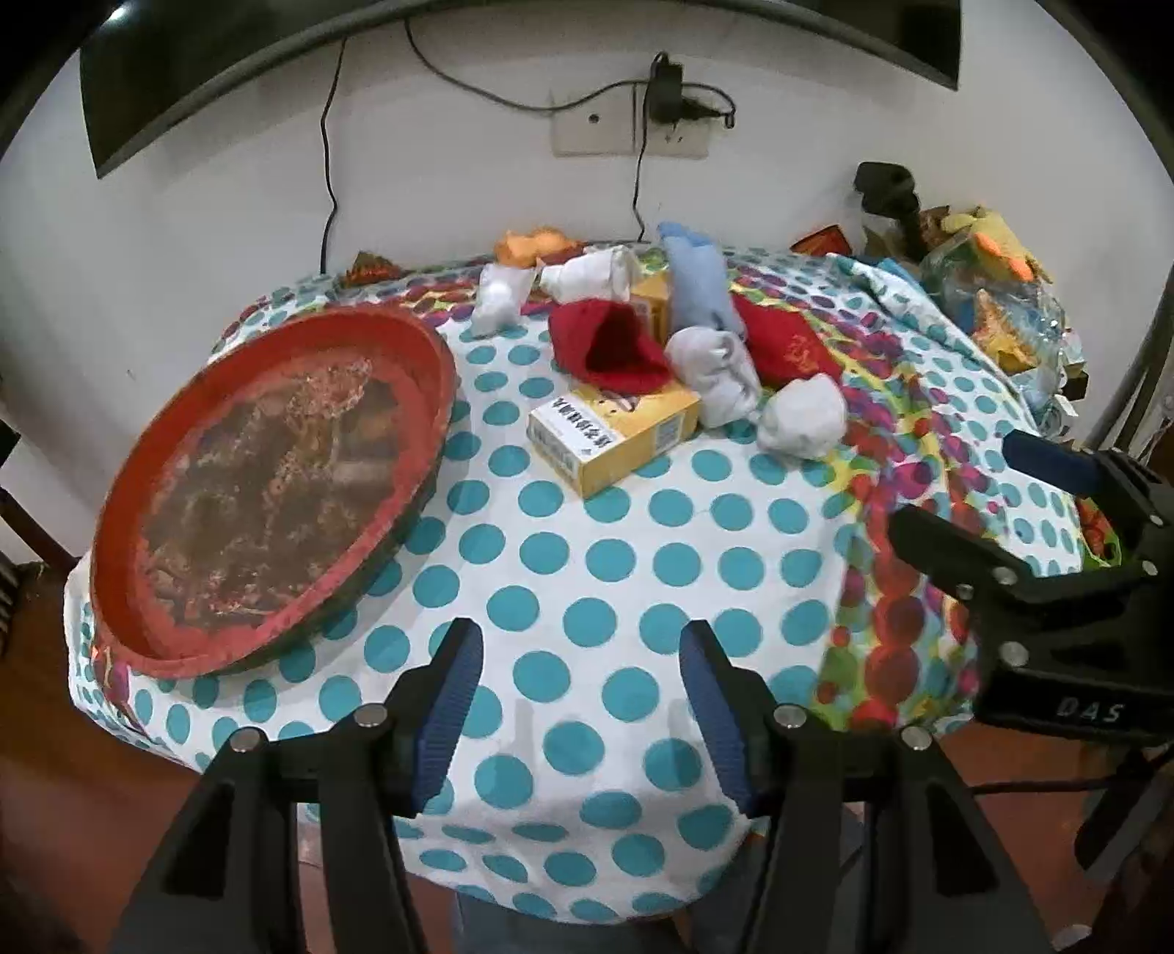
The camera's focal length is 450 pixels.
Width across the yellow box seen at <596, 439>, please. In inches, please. 2.0 inches wide.
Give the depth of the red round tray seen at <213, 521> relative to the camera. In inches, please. 9.5 inches from the camera.
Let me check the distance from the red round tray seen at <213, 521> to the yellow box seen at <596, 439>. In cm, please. It comes to 27.1 centimetres.
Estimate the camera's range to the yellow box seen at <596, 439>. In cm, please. Approximately 22.9 centimetres.
